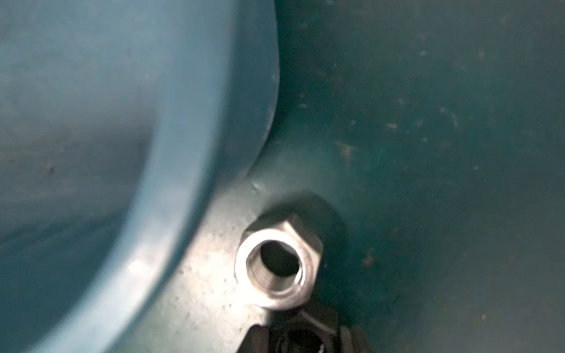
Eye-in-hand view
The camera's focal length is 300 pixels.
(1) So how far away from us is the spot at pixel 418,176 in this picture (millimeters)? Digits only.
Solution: 88
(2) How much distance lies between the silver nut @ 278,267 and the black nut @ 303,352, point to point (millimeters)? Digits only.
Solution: 25
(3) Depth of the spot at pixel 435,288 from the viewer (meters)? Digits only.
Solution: 0.090
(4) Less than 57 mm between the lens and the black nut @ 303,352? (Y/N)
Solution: N
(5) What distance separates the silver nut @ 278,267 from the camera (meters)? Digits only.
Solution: 0.097
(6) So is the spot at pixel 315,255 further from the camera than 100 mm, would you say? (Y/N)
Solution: N
